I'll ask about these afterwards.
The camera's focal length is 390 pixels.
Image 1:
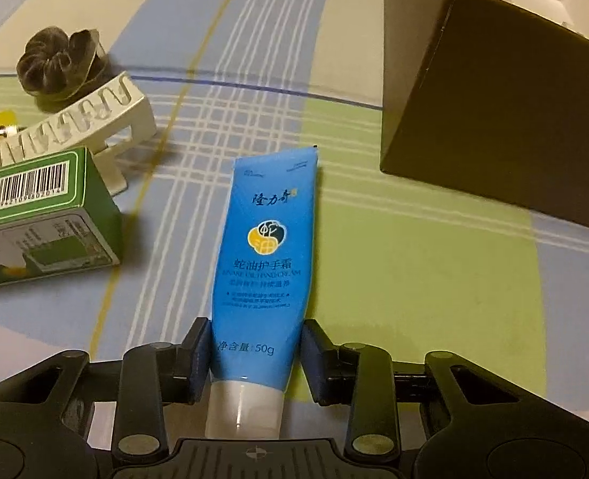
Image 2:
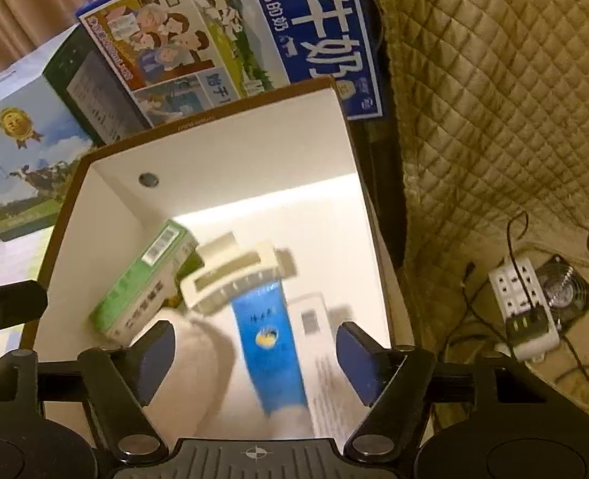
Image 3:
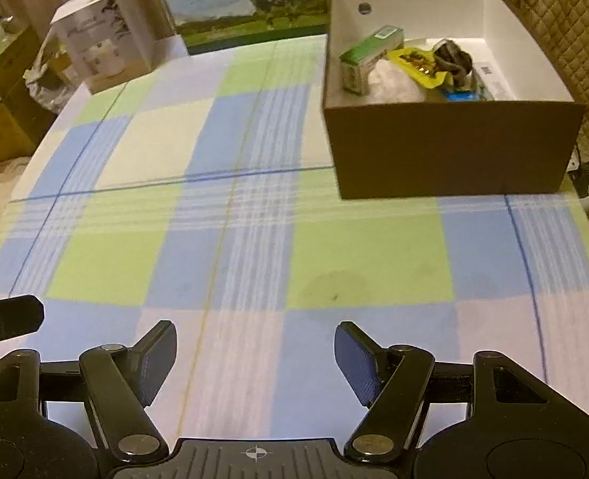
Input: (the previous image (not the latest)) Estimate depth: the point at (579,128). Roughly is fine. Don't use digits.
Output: Nineteen inches
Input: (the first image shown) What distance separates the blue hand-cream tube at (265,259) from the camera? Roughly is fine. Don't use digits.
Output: Six inches
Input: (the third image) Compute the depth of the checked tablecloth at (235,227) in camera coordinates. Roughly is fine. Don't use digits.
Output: Sixteen inches
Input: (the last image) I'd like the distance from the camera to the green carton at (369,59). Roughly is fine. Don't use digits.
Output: Nineteen inches
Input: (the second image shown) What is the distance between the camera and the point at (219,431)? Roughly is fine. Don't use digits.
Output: Eleven inches
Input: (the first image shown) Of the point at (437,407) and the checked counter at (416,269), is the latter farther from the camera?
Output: Yep
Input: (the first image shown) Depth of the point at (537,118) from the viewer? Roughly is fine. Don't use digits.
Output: Six inches
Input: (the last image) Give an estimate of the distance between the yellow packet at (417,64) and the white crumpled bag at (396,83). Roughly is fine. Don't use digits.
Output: Two inches
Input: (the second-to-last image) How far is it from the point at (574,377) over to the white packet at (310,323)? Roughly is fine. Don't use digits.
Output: Twenty inches
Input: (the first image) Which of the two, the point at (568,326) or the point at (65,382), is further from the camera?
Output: The point at (568,326)
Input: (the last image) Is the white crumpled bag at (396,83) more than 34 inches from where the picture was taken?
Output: Nope
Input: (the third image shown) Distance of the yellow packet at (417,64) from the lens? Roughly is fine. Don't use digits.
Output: Seventeen inches
